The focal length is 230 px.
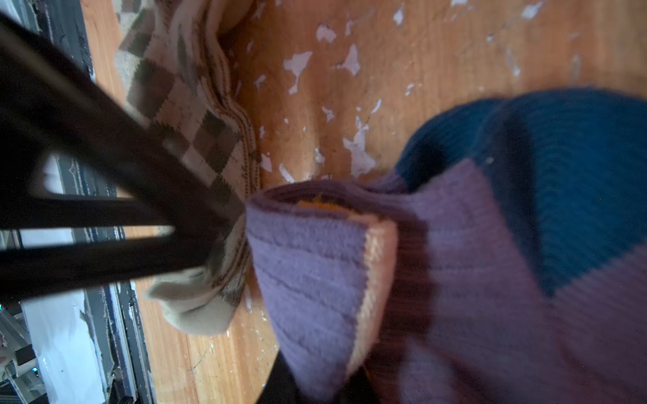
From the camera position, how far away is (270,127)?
10.4cm

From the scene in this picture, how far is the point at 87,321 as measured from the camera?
269mm

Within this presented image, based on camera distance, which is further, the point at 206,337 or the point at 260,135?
the point at 206,337

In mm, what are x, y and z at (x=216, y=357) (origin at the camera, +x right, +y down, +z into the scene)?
(-67, 102, 151)

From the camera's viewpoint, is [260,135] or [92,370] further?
[92,370]

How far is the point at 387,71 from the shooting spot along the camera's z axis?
0.258 feet

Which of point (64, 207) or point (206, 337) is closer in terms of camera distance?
point (64, 207)

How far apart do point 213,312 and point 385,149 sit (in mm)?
108

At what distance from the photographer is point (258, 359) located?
5.14 inches

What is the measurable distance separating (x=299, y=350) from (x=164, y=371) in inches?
8.12

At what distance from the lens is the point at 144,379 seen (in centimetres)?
22.0

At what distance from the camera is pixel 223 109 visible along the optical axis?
100 mm

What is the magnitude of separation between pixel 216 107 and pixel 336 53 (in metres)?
0.055

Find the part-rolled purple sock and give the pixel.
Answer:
[307, 273]

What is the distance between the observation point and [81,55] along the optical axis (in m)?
0.190

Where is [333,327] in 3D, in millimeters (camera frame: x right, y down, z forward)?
(4, 31, 56)

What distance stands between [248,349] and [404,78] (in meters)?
0.153

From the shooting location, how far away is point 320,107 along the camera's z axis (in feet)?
0.302
